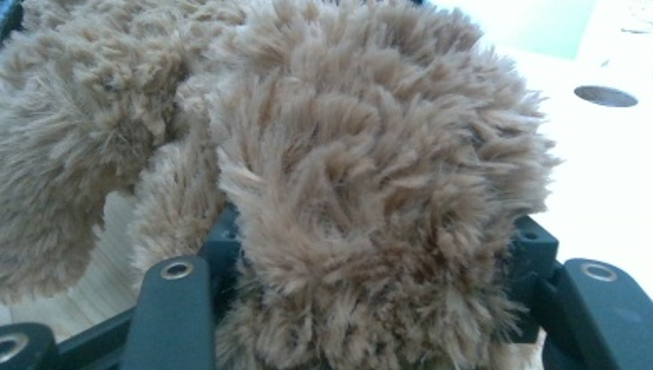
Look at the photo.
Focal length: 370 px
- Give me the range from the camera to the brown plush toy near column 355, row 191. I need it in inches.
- About 2.8in.
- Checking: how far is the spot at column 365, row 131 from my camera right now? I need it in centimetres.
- About 7.3cm.
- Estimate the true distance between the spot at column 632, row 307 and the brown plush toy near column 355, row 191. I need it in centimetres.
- About 5.1cm.
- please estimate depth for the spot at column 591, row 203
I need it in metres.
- About 0.210m.
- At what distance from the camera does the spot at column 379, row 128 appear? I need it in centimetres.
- About 7.4cm.
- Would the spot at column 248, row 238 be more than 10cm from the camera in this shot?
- No.
